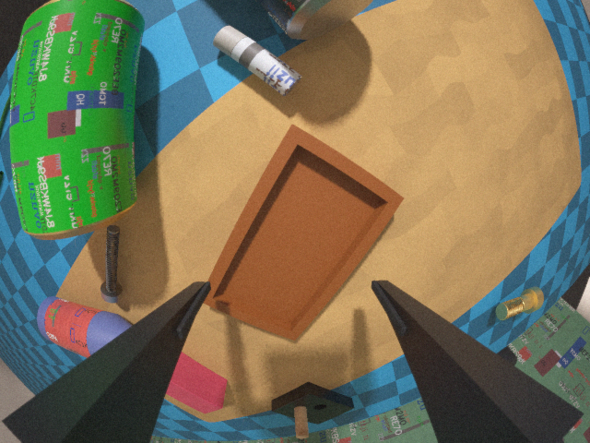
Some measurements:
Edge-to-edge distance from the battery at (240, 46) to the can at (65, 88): 40 mm
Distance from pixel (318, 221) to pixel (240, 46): 104 mm
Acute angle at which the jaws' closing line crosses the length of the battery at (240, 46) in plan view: 40 degrees
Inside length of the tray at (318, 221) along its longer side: 106 mm
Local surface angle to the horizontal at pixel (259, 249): 0 degrees
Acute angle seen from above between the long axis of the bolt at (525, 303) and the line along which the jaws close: 1 degree
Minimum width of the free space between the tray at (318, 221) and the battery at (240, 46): 16 mm
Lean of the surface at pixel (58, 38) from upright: 59 degrees
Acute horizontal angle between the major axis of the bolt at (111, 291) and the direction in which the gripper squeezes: 65 degrees
